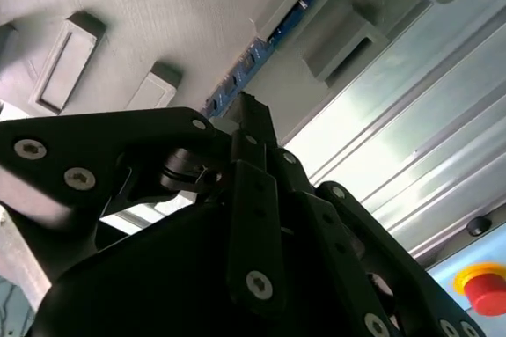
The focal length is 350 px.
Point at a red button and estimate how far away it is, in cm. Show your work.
Location: (485, 289)
Edges: (485, 274), (485, 315)
Size in pixels = 315 - 274 = 41 px
Physical size ≈ 2.6 cm
Depth = focal length · physical size / size in pixels = 350 · 2.6 / 41 = 22.2 cm
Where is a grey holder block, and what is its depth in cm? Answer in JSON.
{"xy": [82, 32], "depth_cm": 17.2}
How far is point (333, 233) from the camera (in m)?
0.09
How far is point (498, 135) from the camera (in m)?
0.22
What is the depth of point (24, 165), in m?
0.07
